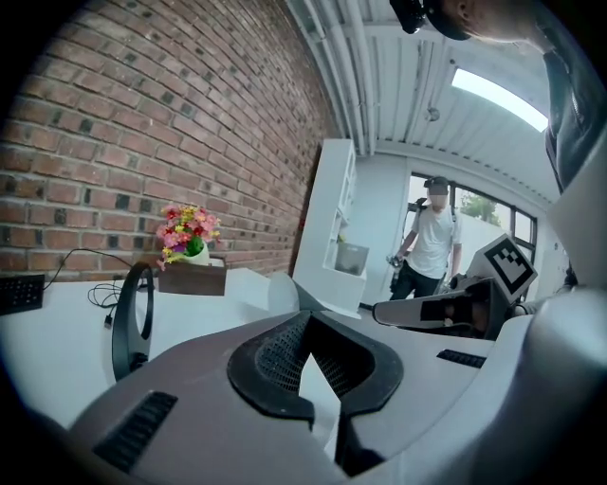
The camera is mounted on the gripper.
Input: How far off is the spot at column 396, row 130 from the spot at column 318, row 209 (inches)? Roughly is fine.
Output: Somewhere around 80 in.
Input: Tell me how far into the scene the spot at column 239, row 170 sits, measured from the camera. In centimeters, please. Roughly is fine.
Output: It's roughly 58 cm from the lens.
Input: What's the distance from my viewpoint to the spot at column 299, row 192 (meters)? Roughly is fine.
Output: The camera is 1.14 m from the spot at column 299, row 192.
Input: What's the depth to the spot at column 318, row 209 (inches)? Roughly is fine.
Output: Close to 46 in.
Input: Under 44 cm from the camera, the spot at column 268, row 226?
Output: no
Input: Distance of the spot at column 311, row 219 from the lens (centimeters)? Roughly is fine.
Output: I'd say 119 cm.
